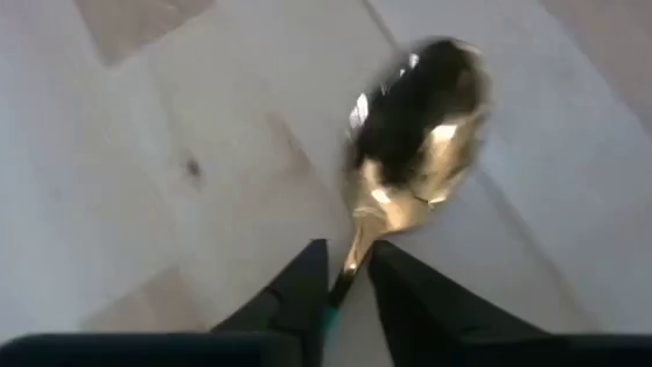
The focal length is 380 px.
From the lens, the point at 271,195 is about 10 centimetres away.
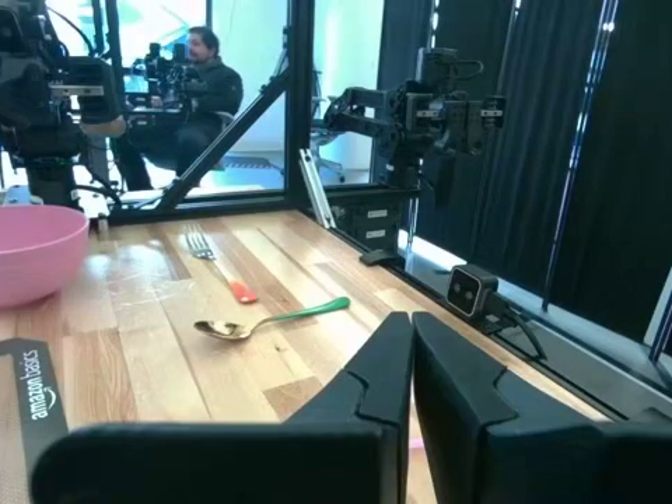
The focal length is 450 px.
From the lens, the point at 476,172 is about 234 centimetres away.
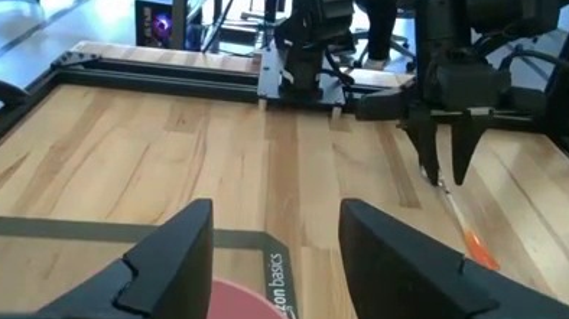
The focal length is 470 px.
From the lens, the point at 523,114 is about 72 centimetres away.
